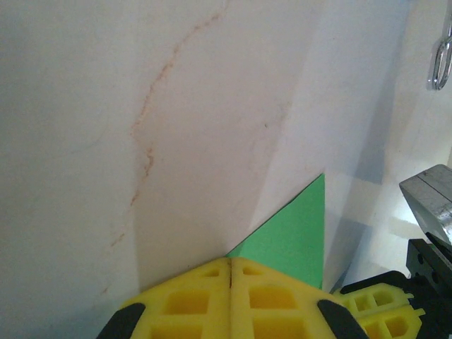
Report the depth value at the green paper seen at (287, 244). Use mm. Format: JSON
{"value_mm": 123}
how much do we shift the wrist sideways to center the fingers on the green paper seen at (287, 244)
Use mm. Format: JSON Positive means right.
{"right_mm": 25}
